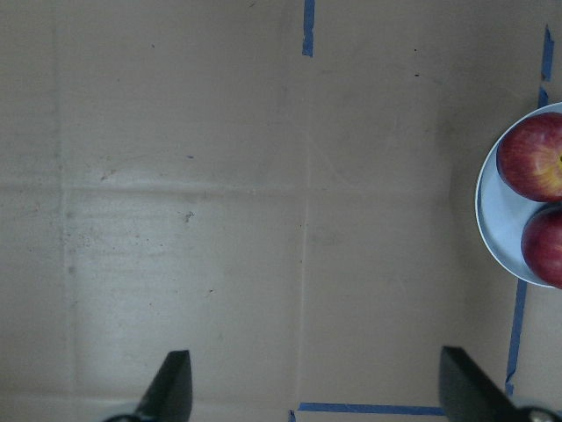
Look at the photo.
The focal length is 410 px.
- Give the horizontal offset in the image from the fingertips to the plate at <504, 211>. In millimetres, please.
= right: 210
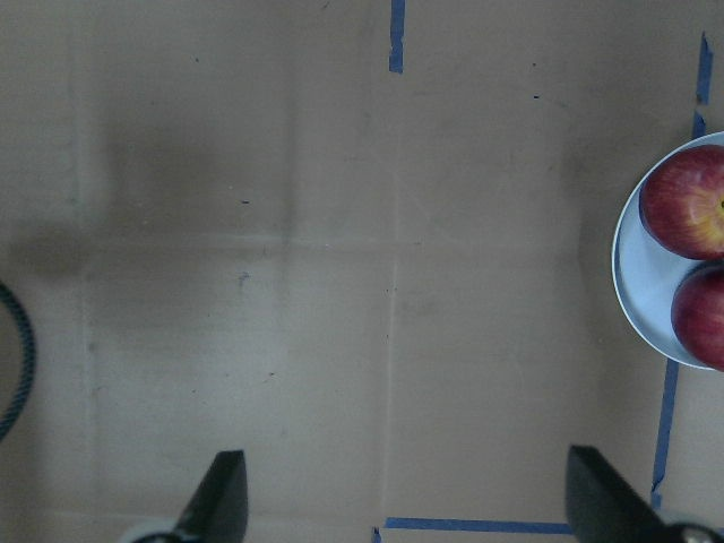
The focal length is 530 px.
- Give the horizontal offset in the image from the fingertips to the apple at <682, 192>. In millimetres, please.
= right: 197
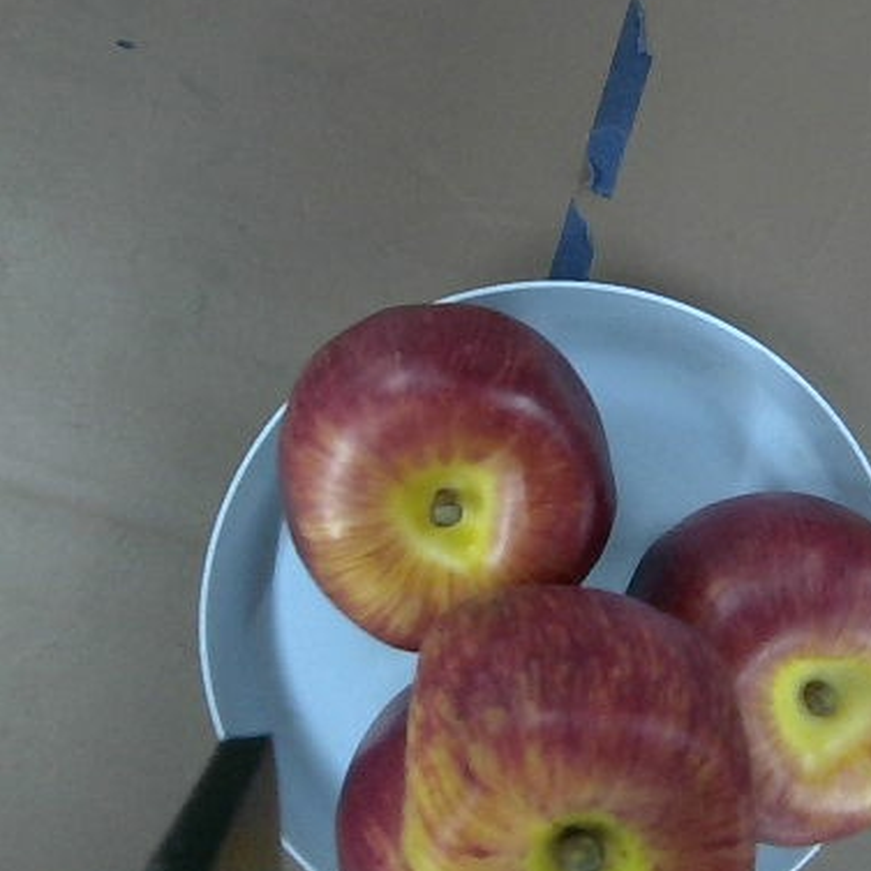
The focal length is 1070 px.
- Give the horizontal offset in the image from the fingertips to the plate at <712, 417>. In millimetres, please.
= right: 38
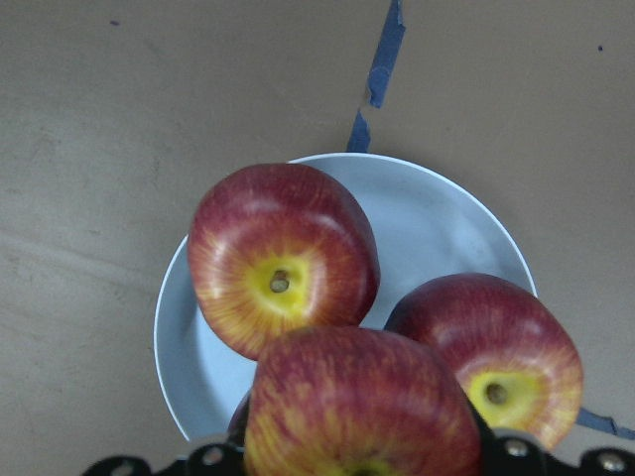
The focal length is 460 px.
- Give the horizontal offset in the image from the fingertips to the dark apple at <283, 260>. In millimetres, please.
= left: 25
